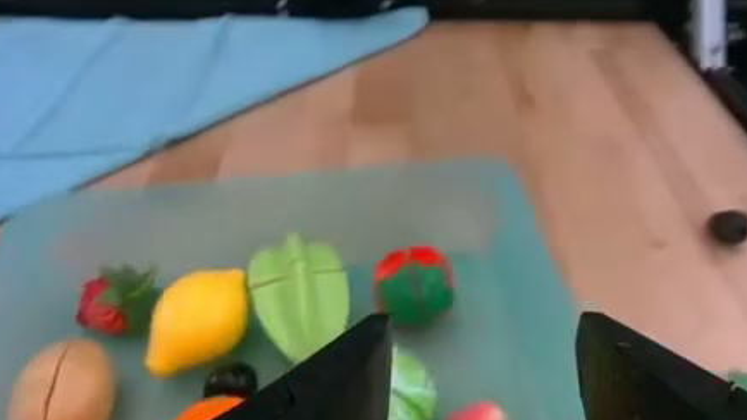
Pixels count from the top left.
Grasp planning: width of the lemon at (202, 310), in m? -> Approx. 0.043 metres.
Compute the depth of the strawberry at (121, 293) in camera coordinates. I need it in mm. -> Approx. 283 millimetres.
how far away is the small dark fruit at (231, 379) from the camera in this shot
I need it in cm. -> Approx. 25.7 centimetres.
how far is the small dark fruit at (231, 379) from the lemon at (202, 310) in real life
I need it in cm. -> Approx. 3.7 centimetres.
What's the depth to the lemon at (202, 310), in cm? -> Approx. 26.7 centimetres.
